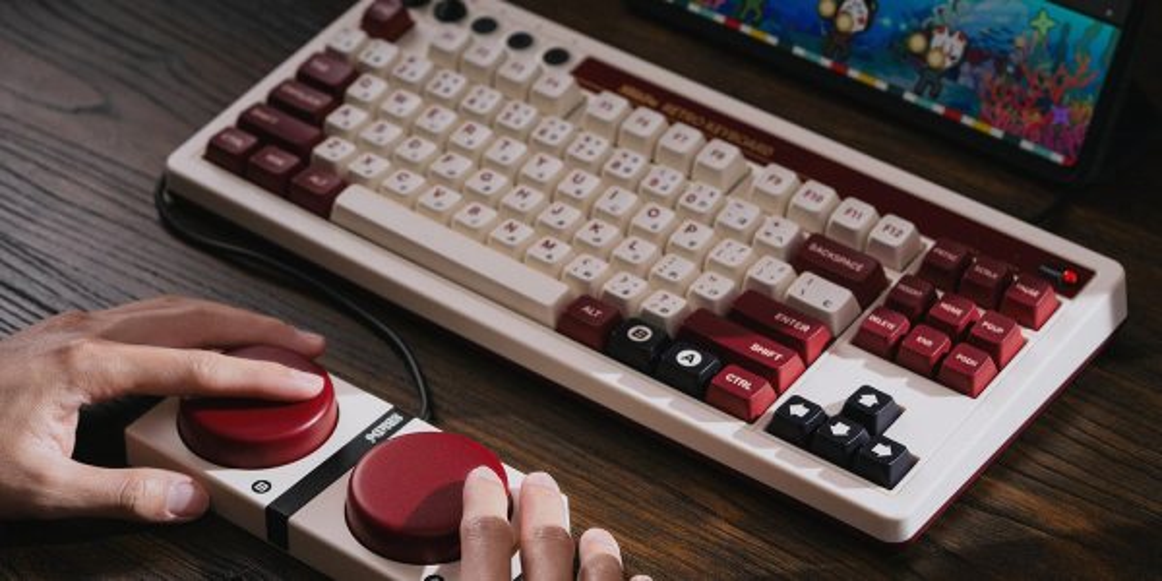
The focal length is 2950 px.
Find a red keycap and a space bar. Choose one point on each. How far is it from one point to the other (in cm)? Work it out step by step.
Red keycap: at (742, 347), depth ≈ 109.3 cm
Space bar: at (450, 254), depth ≈ 114.0 cm
Difference in the image plane ≈ 11.6 cm
Depth difference = 114.0 - 109.3 = 4.7 cm
Distance = sqrt(difference in the image plane^2 + depth difference^2) = sqrt(11.6^2 + 4.7^2) = 12.5 cm
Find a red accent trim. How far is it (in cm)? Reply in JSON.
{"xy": [825, 171], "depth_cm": 117.5}
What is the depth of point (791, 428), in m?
1.069
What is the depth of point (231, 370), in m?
1.065
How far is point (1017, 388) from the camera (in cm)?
108.8
